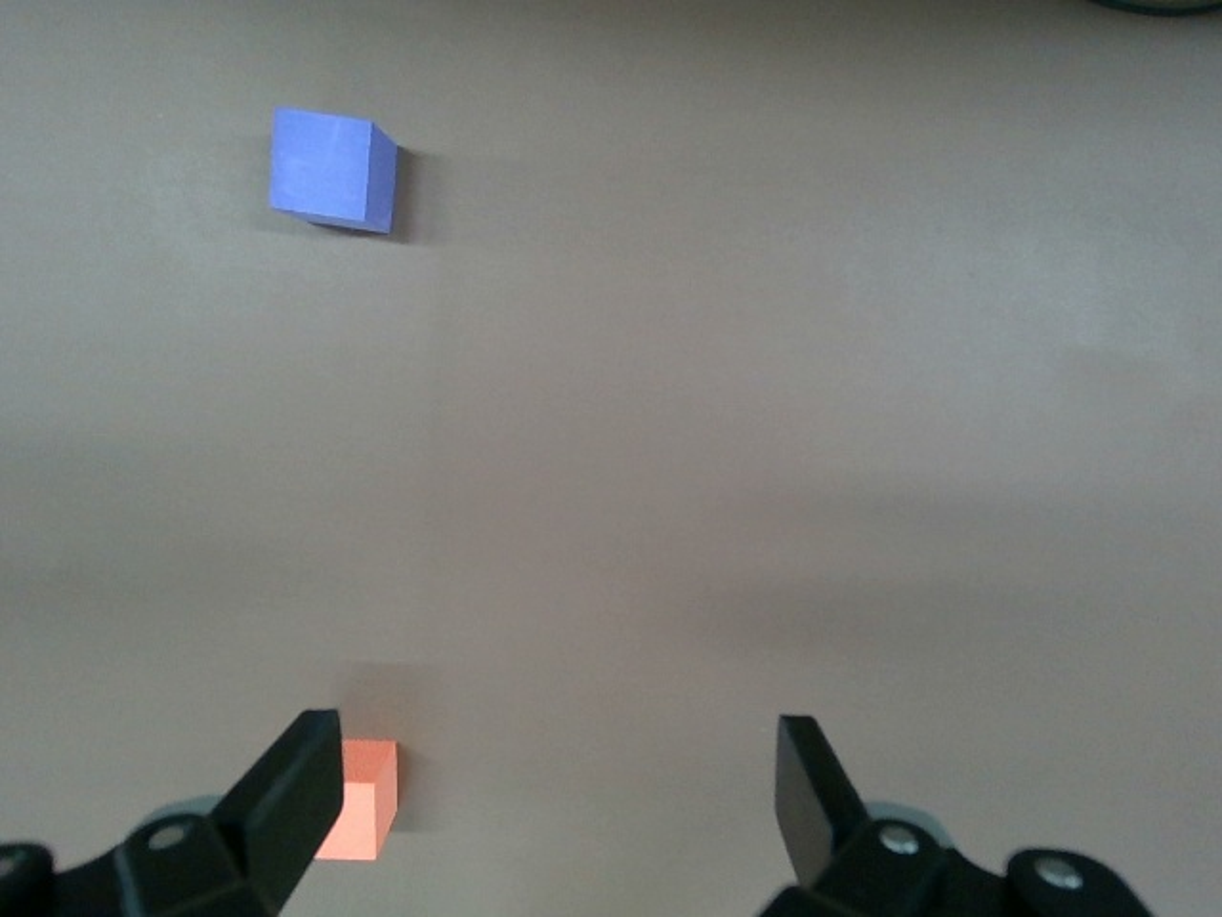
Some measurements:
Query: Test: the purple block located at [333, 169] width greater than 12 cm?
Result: No
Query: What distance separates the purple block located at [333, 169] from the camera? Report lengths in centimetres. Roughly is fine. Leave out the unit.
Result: 45
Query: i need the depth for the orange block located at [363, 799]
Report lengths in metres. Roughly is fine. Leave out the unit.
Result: 0.53
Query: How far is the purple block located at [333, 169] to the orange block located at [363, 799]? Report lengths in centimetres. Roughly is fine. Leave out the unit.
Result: 43
